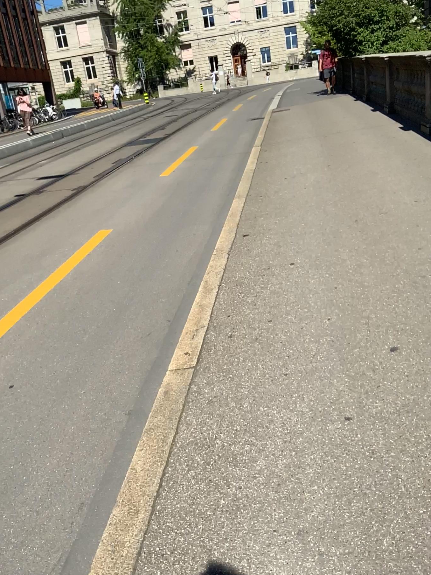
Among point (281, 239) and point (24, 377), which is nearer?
point (24, 377)

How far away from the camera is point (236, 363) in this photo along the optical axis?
8.47ft

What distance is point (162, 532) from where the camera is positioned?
66.2 inches

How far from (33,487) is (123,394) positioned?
66 centimetres

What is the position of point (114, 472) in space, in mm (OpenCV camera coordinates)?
(-419, 769, 2113)

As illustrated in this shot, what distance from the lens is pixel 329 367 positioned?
2.40 meters

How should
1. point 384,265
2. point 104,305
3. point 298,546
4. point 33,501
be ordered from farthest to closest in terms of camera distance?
point 104,305 > point 384,265 > point 33,501 > point 298,546

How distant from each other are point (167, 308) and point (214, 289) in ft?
1.19

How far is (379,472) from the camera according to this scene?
1775mm

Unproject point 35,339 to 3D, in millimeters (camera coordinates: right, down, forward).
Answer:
(-1198, 345, 3385)

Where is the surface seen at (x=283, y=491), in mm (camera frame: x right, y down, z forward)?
(236, 704, 1759)

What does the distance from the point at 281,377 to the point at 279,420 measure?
0.31 metres

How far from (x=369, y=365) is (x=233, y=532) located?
107 centimetres

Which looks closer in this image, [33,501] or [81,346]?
[33,501]

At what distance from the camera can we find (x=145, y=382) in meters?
2.72

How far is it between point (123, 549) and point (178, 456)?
432 mm

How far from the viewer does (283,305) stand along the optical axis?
3073mm

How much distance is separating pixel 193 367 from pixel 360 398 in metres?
0.86

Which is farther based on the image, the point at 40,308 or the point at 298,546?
the point at 40,308

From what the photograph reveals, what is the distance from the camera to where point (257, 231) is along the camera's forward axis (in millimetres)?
4509

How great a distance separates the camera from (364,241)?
387 centimetres

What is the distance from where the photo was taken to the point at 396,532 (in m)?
1.55

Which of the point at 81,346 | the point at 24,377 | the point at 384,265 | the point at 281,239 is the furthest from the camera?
the point at 281,239
